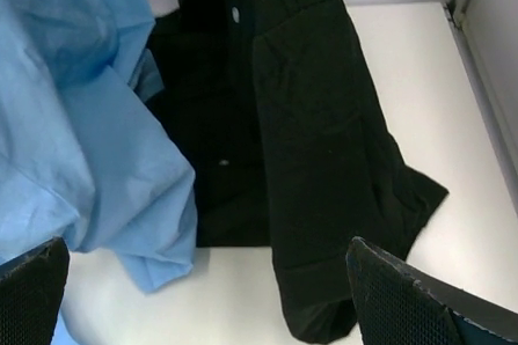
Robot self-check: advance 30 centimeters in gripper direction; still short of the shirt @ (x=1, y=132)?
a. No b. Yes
a.
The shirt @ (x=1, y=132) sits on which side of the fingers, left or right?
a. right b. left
b.
